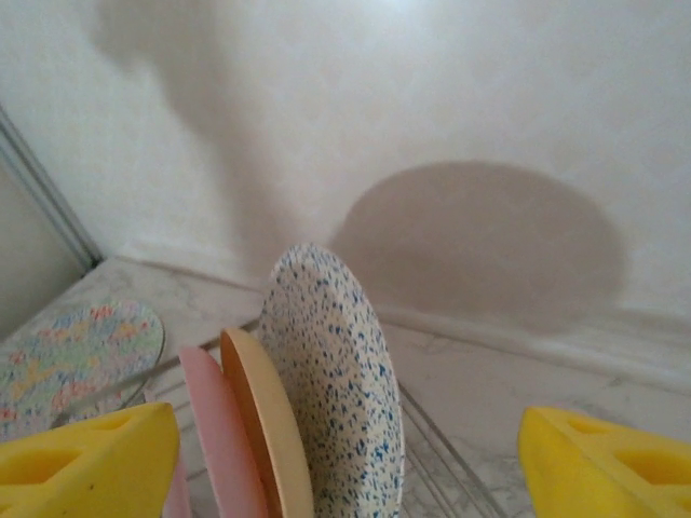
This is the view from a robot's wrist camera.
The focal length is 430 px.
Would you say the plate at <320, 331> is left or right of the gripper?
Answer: left
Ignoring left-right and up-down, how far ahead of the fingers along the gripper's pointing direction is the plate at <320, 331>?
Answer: 0.224 m
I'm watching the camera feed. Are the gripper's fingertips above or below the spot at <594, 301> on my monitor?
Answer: below
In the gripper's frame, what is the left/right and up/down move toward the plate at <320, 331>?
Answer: 0.024 m to the left, 0.125 m down
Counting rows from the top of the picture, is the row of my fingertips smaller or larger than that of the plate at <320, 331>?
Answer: larger
